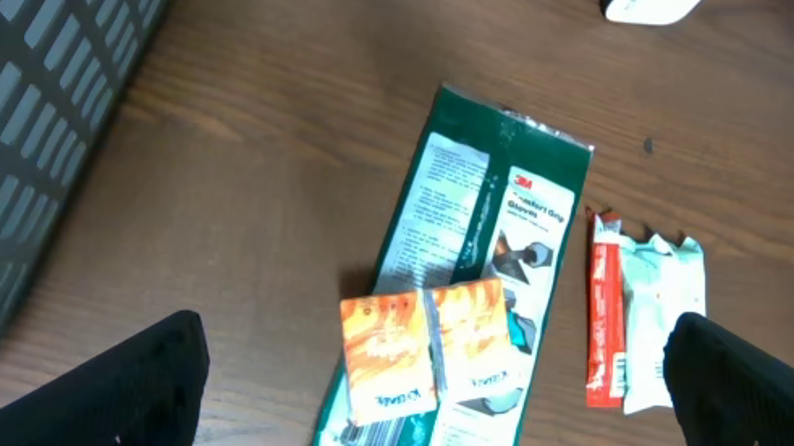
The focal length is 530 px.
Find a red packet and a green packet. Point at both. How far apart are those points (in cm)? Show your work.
Red packet: pixel (607, 366), depth ≈ 39.6 cm
Green packet: pixel (481, 225), depth ≈ 40.2 cm
Gap in the image plane ≈ 14.3 cm
Depth gap = 40.2 − 39.6 = 0.6 cm
Distance = √(gap in the image plane² + depth gap²) = √(14.3² + 0.6²) = 14.3 cm
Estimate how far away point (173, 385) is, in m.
0.084
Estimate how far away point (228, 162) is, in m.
0.376
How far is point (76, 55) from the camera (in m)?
0.266
